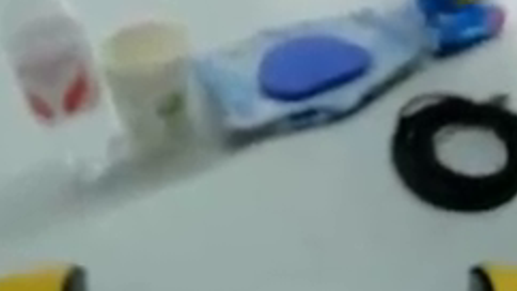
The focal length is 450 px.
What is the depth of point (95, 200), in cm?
30.1
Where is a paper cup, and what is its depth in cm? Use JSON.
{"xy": [146, 60], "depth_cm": 30.4}
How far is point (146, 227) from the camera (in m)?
0.282
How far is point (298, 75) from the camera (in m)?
0.394
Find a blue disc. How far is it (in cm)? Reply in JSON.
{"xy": [302, 67], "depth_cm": 40.5}
